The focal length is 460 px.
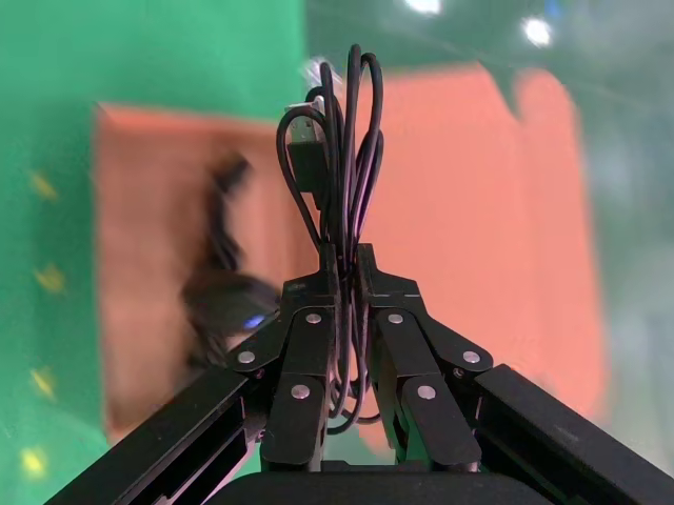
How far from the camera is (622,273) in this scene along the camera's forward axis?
0.67 m

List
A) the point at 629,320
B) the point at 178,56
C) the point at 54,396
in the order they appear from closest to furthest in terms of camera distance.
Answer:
the point at 54,396, the point at 178,56, the point at 629,320

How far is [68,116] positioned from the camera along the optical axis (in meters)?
0.33

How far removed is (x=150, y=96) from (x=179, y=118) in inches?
1.32

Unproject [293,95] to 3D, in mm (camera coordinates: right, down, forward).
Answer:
(-42, -148, 432)

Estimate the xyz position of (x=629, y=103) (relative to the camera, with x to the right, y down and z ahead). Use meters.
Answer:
(0.445, -0.227, 0.715)

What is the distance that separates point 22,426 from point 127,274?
0.400 ft

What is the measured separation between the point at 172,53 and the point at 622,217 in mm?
643

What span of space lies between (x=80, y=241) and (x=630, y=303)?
0.70 m

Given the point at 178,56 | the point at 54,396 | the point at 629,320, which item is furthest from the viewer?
the point at 629,320

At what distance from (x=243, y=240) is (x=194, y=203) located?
4.9 centimetres

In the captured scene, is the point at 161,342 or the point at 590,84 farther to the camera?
the point at 590,84

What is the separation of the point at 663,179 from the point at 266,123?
2.069ft

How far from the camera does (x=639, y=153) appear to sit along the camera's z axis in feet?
2.31

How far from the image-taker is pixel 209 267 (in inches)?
14.30

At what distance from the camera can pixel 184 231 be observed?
0.36 m

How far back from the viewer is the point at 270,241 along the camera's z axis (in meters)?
0.39

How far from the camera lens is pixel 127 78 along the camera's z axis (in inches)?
14.09

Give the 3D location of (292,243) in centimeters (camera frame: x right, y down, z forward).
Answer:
(-3.9, -0.8, 39.7)

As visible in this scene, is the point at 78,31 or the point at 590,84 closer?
the point at 78,31

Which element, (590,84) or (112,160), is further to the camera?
(590,84)

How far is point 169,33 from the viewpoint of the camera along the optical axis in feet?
1.24

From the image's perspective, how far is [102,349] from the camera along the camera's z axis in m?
0.33
